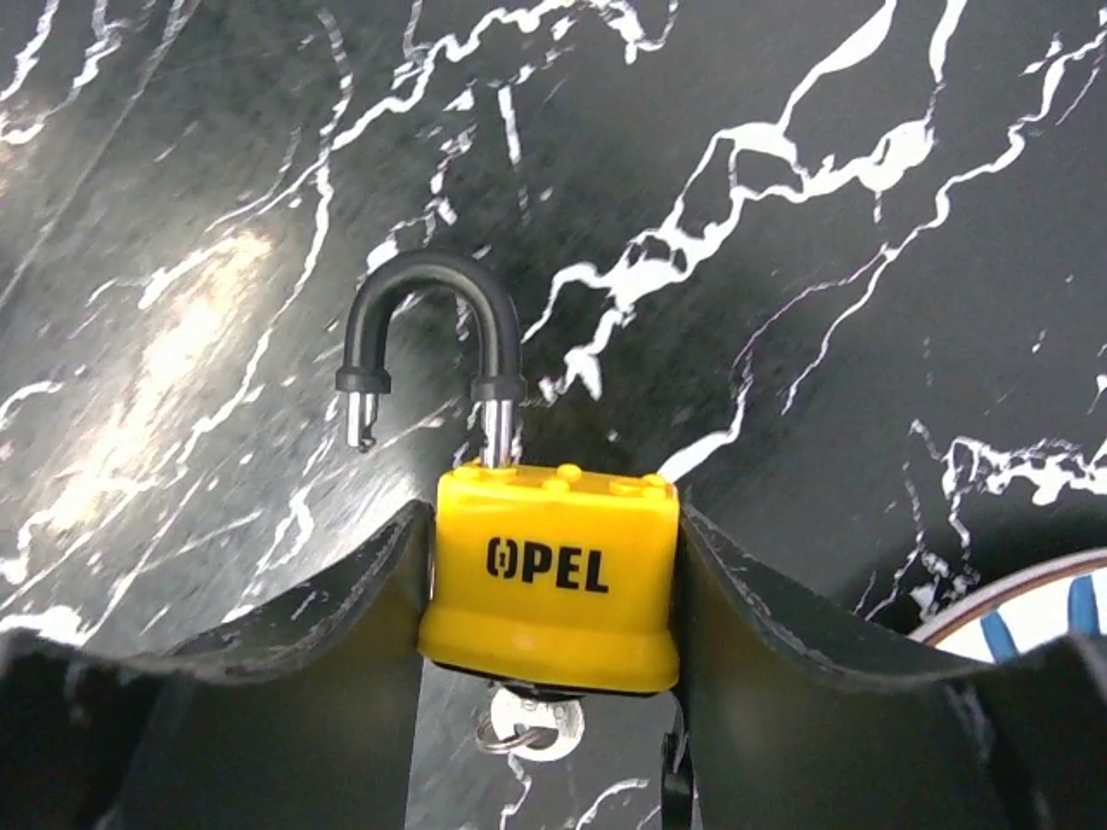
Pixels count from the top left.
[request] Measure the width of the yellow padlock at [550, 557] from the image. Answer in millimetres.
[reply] 42
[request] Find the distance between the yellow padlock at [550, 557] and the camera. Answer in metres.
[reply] 0.117
